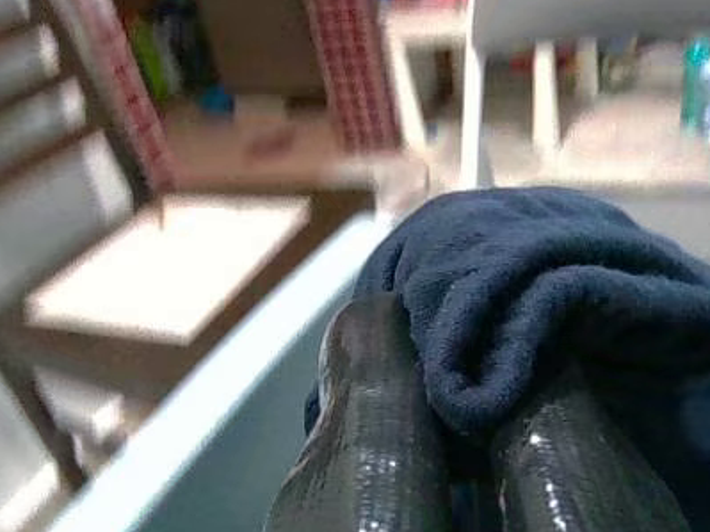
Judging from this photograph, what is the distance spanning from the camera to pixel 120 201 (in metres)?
1.259

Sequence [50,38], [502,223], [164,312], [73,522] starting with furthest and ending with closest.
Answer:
[50,38]
[164,312]
[73,522]
[502,223]

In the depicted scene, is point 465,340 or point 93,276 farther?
point 93,276

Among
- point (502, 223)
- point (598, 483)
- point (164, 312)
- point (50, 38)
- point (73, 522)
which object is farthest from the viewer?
point (50, 38)

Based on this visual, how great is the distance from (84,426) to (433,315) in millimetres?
1022

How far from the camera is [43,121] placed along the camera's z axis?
43.75 inches

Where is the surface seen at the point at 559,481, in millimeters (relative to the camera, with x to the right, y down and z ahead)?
(18, 18, 60)

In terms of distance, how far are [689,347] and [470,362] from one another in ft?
0.100

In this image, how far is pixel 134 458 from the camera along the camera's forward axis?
0.310 meters

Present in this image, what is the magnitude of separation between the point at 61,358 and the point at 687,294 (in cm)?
83.6

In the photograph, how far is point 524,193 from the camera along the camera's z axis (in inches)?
3.96

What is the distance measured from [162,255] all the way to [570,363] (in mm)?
928

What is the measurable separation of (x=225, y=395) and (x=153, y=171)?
1.031 m

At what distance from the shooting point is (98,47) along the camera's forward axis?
1.181 metres

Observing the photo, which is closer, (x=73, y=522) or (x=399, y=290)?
(x=399, y=290)

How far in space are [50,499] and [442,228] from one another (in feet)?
3.965

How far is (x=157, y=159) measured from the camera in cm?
130.0

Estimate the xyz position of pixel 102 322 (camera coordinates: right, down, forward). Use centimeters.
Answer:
(-29.5, 6.7, 85.5)

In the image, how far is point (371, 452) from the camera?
6.3 cm

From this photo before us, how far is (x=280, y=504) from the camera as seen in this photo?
0.215ft

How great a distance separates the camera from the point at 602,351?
77 mm

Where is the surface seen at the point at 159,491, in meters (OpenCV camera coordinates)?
(-0.079, 0.092, 0.293)

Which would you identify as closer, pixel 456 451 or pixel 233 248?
pixel 456 451
